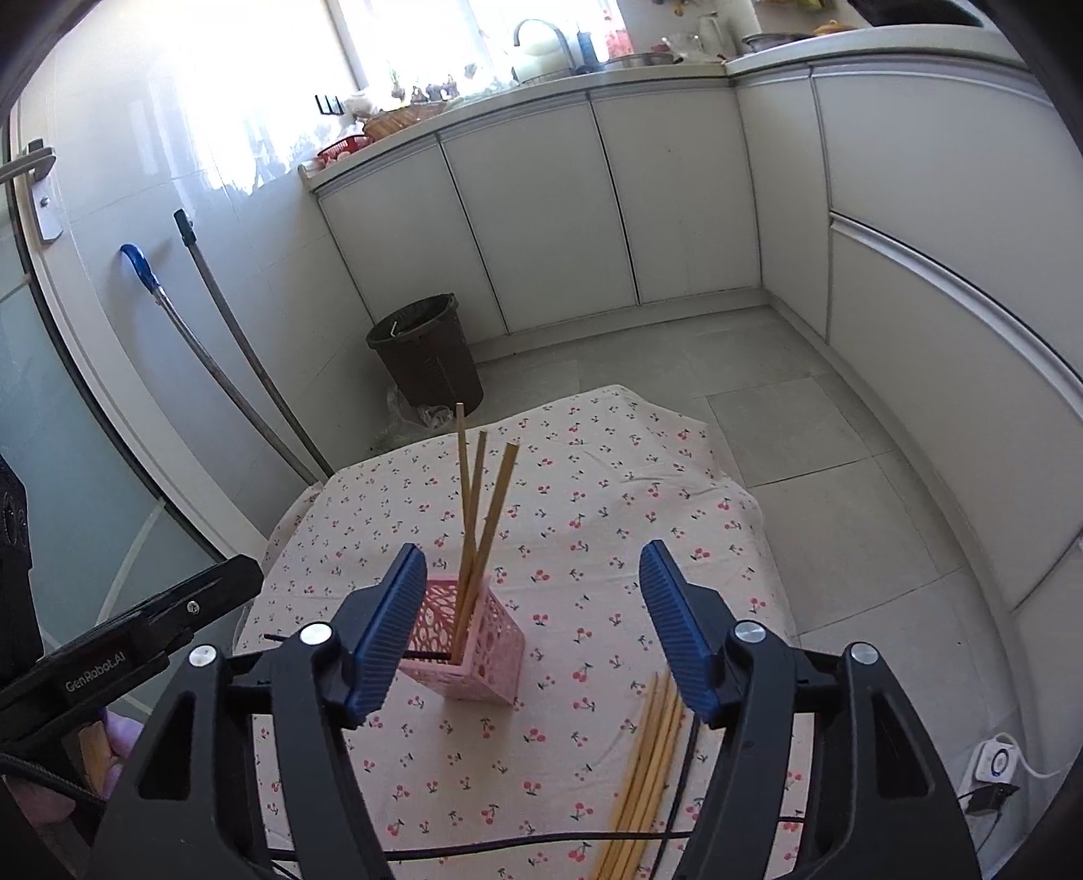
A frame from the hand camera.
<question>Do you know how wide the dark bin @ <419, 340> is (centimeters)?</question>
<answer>That'd be about 21.7 centimeters.</answer>
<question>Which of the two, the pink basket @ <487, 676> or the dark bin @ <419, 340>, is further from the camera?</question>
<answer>I think the dark bin.</answer>
